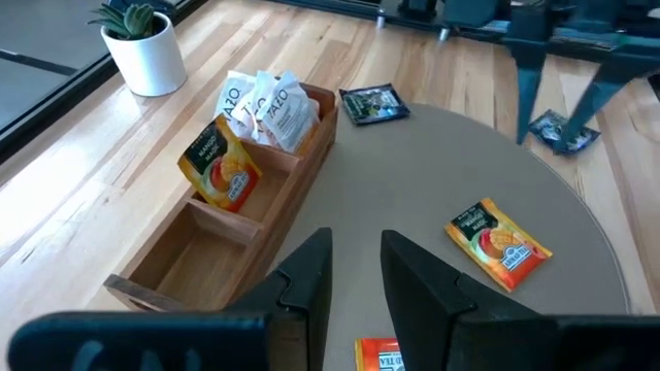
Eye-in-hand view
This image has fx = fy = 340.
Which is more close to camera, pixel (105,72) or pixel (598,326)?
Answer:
Pixel (598,326).
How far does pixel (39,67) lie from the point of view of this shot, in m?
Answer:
1.769 meters.
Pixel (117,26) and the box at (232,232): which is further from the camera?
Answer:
Pixel (117,26).
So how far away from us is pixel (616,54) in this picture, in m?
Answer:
0.208 meters.
